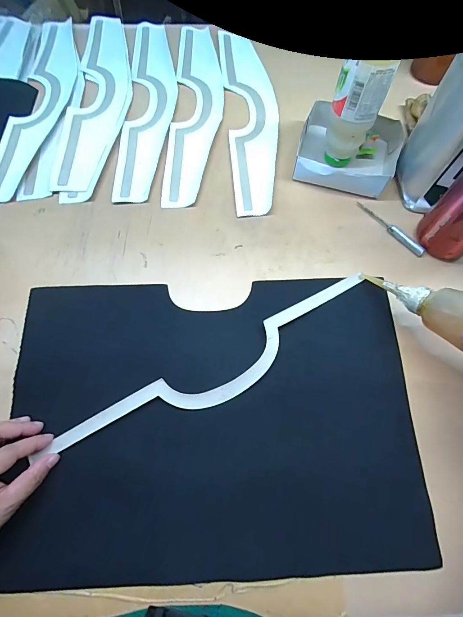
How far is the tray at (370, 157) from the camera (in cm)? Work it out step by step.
Endpoints: (299, 138), (396, 164)
Real size: about 15.2 cm
Size in pixels = sqrt((396 - 299)^2 + (164 - 138)^2) = 100 px
Focal length: about 310 px
Depth = focal length * real size / size in pixels = 310 * 15.2 / 100 = 47.1 cm
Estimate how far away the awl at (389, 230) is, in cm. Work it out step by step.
Endpoints: (357, 201), (423, 255)
Real size: about 12.0 cm
Size in pixels = sqrt((423 - 357)^2 + (255 - 201)^2) = 85 px
Depth = focal length * real size / size in pixels = 310 * 12.0 / 85 = 43.8 cm
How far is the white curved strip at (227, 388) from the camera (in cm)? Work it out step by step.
Endpoints: (31, 463), (362, 280)
Real size: about 43.2 cm
Size in pixels = sqrt((362 - 31)^2 + (463 - 280)^2) = 378 px
Depth = focal length * real size / size in pixels = 310 * 43.2 / 378 = 35.4 cm
